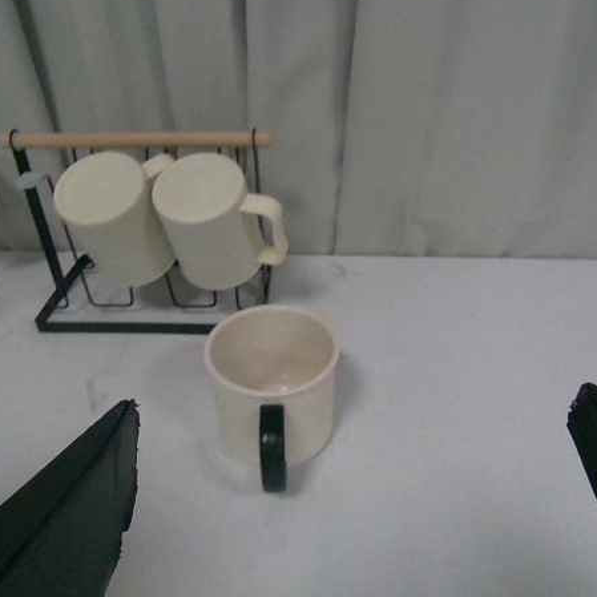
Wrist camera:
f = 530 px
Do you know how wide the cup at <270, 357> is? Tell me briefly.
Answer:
Just about 3 inches.
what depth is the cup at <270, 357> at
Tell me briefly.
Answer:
Looks like 17 inches.
